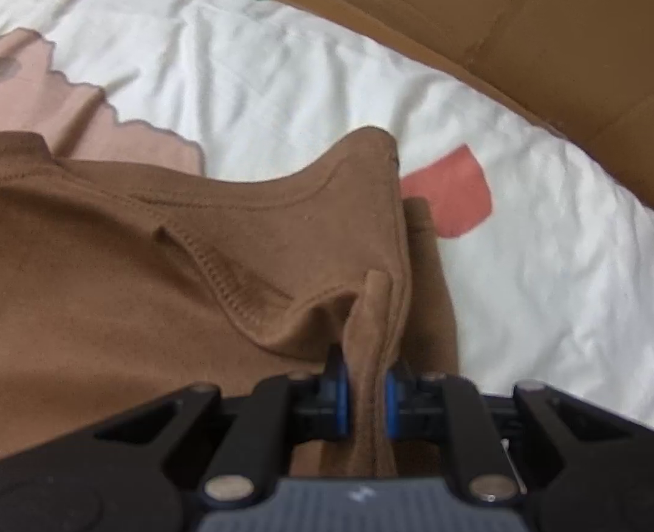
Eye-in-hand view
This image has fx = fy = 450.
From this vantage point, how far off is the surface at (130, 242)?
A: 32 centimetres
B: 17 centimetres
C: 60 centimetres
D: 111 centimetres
B
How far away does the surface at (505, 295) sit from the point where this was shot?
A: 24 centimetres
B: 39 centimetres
A
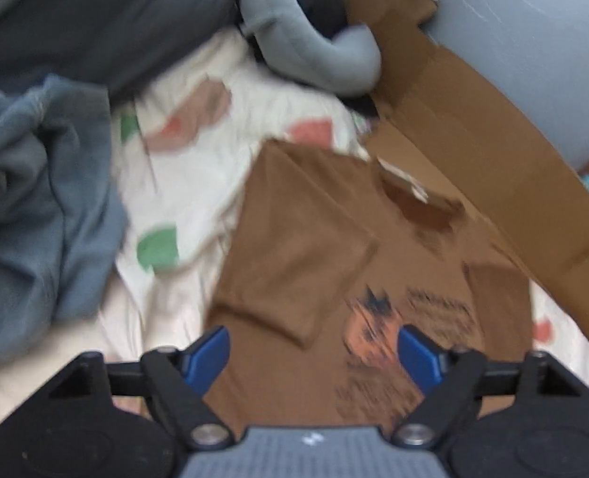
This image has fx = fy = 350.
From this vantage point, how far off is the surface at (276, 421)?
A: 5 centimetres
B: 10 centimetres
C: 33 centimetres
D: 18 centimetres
C
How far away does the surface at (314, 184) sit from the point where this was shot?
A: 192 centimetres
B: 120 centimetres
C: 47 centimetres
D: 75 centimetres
C
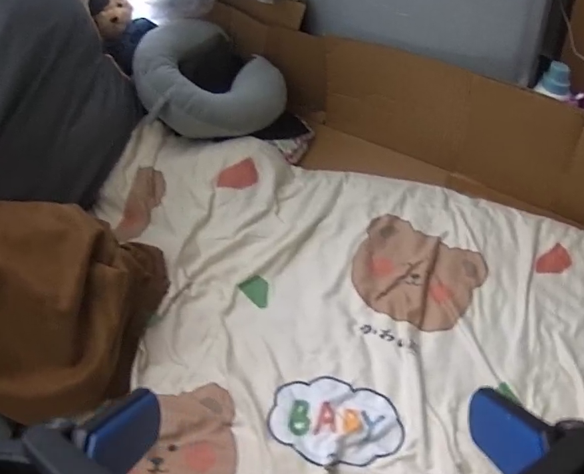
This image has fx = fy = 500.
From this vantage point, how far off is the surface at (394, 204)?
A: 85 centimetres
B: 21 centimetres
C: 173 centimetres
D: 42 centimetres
A
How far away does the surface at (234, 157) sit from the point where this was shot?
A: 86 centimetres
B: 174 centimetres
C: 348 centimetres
A
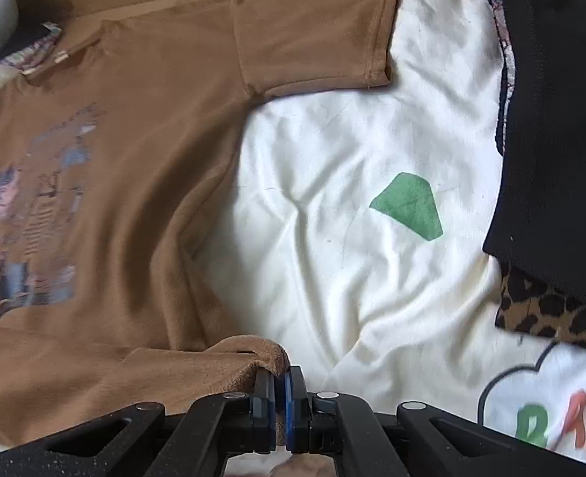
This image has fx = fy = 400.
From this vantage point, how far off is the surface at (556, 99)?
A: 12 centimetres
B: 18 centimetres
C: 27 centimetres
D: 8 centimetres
B
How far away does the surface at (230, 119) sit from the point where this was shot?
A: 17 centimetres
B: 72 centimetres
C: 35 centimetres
C
